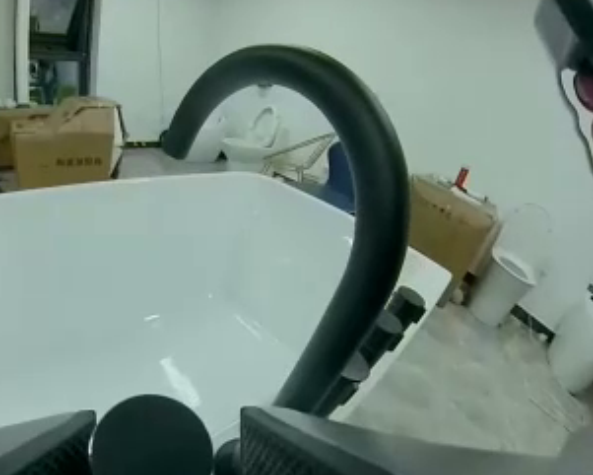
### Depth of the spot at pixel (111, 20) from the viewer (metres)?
2.49

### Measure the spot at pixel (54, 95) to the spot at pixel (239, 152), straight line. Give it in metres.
2.22

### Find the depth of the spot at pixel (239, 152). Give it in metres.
2.97

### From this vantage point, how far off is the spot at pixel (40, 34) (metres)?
2.02

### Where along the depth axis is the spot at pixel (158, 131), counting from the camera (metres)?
3.61

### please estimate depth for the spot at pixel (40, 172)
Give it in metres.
1.56

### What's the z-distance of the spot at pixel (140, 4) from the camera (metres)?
2.68

